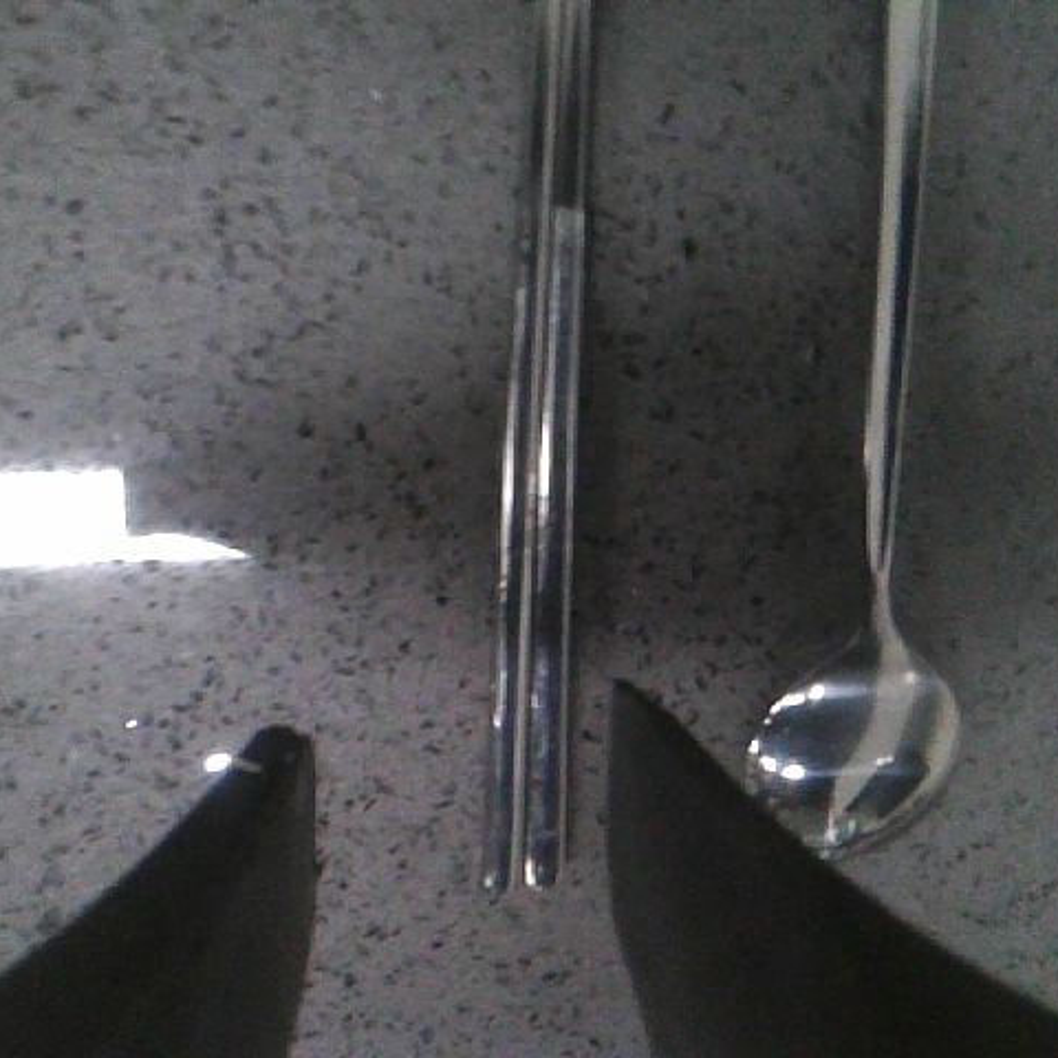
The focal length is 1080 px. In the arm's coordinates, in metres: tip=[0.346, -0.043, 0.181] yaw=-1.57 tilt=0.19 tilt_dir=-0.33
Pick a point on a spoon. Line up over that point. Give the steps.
Spoon: pixel (854, 750)
Spot straight below the gripper: (445, 626)
Gap right in the picture ≈ 0.069 m
Gap up in the picture ≈ -0.025 m
Picture right, in the arm's axes = (cos(yaw), sin(yaw)) = (cos(-1.57), sin(-1.57)) = (0.001, -1.000)
Picture up, in the arm's axes = (-sin(yaw), cos(yaw)) = (1.000, 0.001)
Move = gap right * picture right + gap up * picture up = 0.069 * (0.001, -1.000) + (-0.025) * (1.000, 0.001) = (-0.025, -0.069) m
New position = tip + move = (0.346, -0.043) + (-0.025, -0.069) = (0.321, -0.112) m
Length of the move = sqrt((-0.025)^2 + (-0.069)^2) = 0.073 m
Lined up before moving (within 0.02 m)? 0.073 >= 0.02, so no
